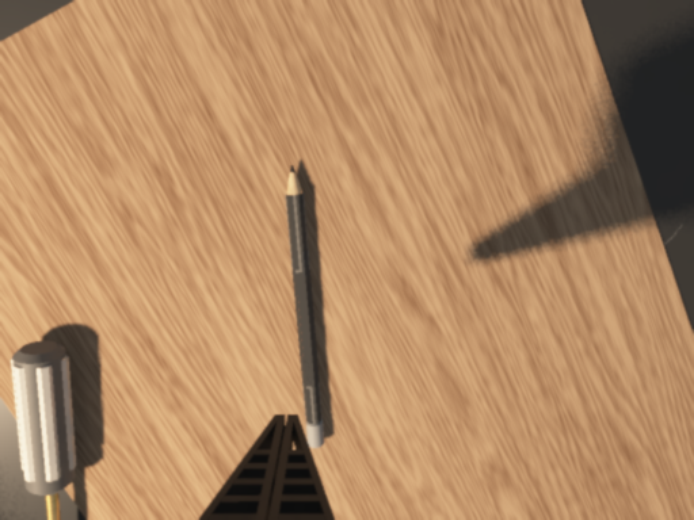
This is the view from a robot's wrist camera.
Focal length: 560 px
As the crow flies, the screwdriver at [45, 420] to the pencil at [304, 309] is 12.4 cm.
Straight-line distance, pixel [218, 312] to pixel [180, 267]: 2.6 cm.
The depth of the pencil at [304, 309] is 24.4 cm.
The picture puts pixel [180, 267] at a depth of 24.8 cm.
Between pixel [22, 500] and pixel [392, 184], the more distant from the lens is pixel [22, 500].
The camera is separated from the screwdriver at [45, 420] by 24.5 cm.
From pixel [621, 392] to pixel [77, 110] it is 27.2 cm.
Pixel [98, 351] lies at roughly 25.9 cm from the camera.
